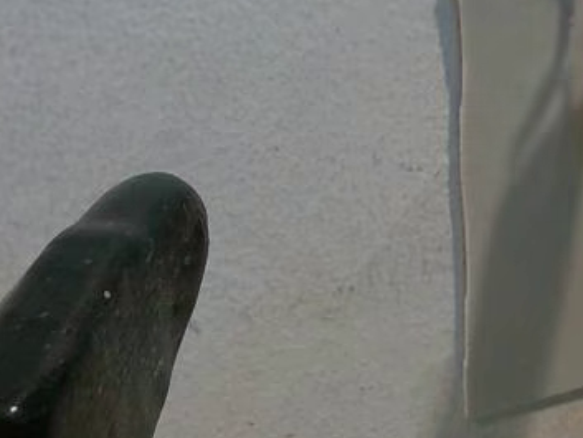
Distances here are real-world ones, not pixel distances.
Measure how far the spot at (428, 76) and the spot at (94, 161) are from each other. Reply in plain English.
Around 11.0 centimetres.

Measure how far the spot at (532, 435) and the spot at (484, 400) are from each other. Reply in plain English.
Around 3.3 centimetres.

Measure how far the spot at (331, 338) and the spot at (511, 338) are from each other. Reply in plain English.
Around 7.4 centimetres.

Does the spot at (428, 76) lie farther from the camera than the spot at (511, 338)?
no

